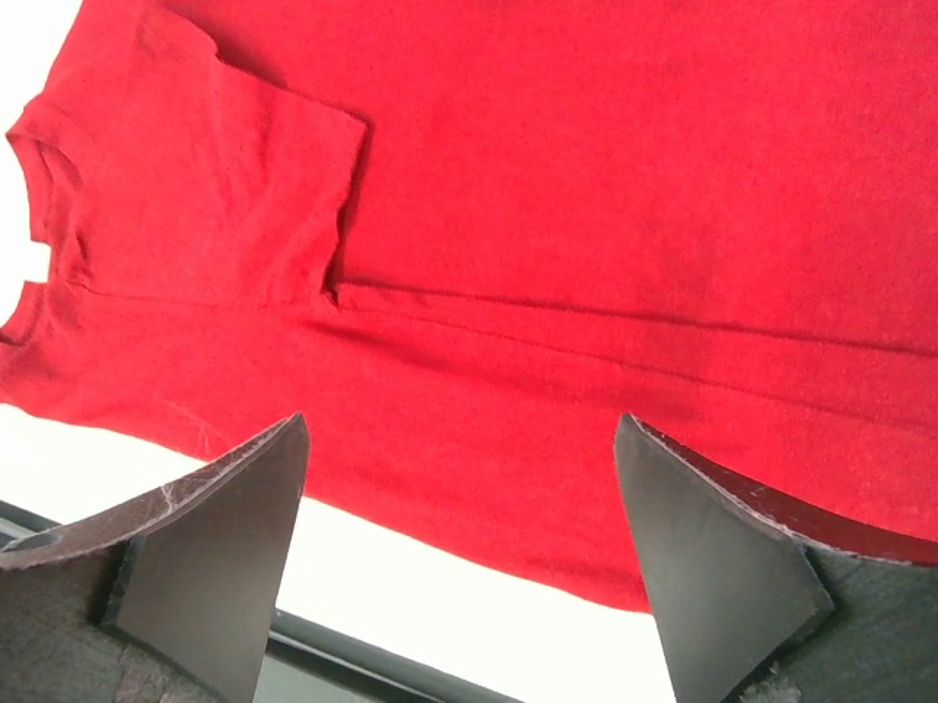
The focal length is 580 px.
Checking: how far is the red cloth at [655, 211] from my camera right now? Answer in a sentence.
From the viewpoint of this photo, the red cloth is 279 mm away.
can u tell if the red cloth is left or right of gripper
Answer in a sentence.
From the hand's current position, the red cloth is to the right.
